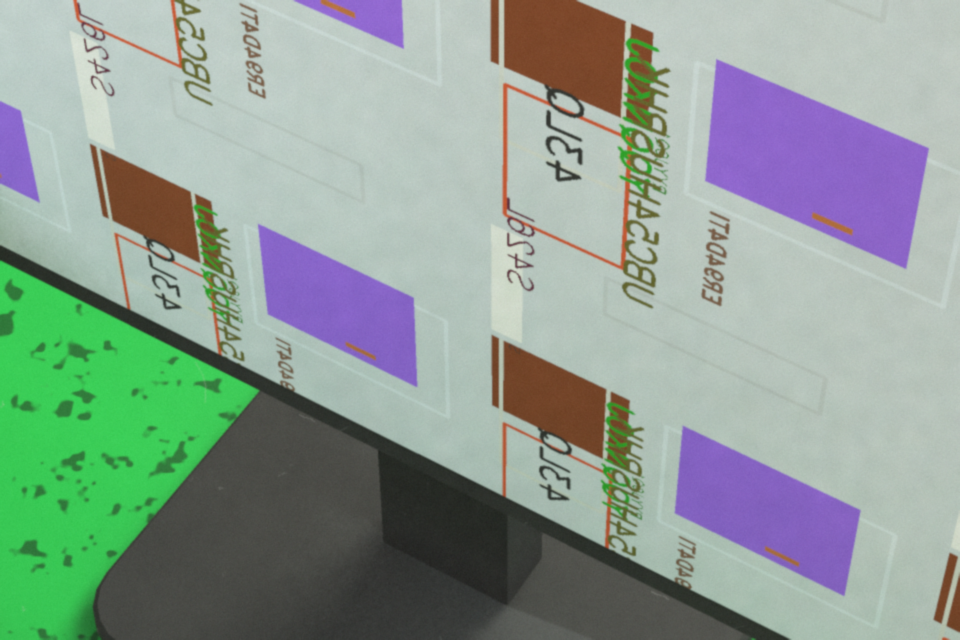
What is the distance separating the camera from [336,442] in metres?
1.011

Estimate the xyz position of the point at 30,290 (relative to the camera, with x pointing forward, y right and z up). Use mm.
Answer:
(1074, -187, 12)

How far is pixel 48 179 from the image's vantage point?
910mm

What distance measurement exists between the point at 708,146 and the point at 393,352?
0.636ft

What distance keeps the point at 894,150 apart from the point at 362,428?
0.982 feet

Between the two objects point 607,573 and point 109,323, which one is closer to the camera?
point 607,573

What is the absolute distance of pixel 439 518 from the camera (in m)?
0.945

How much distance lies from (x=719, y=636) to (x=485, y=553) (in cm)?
9.2

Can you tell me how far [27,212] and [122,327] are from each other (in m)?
0.134

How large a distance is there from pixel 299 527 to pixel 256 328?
113 millimetres

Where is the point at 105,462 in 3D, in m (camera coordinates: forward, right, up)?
(1.018, -0.147, -0.056)

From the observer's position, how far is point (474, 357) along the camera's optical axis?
839 mm

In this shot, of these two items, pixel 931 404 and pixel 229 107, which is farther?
pixel 229 107

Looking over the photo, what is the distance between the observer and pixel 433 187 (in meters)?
0.786

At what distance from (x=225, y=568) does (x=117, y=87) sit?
0.704 feet

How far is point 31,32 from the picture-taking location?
850 millimetres

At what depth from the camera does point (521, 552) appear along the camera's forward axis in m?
0.950

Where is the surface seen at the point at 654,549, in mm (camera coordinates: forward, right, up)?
(860, 58, -76)

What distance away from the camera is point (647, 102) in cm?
70.4

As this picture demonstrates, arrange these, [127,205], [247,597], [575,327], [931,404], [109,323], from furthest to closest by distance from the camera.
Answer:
[109,323] > [247,597] > [127,205] > [575,327] > [931,404]

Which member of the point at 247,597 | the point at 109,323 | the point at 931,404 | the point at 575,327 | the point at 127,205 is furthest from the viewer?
the point at 109,323

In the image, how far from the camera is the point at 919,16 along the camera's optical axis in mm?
627
